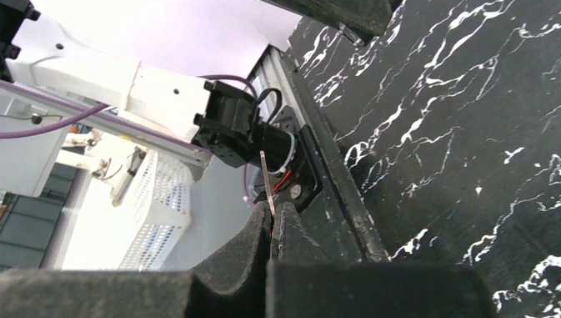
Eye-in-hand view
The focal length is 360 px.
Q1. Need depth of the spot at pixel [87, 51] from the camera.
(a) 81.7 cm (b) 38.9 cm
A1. b

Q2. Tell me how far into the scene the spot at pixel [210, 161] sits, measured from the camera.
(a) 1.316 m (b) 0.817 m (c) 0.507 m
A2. b

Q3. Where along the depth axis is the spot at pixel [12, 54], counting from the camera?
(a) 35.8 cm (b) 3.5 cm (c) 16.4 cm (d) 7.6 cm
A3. a

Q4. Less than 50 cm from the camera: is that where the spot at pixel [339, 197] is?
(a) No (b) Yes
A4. b

